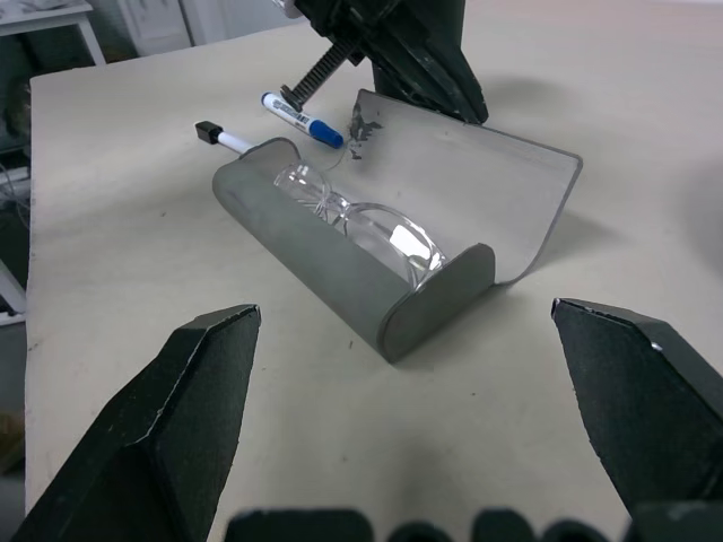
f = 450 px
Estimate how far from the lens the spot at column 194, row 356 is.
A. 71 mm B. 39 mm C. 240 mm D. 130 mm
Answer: A
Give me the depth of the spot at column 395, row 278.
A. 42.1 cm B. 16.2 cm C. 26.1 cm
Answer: B
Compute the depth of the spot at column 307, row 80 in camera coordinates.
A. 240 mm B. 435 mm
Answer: A
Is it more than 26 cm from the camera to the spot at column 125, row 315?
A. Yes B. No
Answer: B
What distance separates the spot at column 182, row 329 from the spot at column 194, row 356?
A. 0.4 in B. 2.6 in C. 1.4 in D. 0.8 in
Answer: A
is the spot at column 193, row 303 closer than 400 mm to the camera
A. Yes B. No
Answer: A
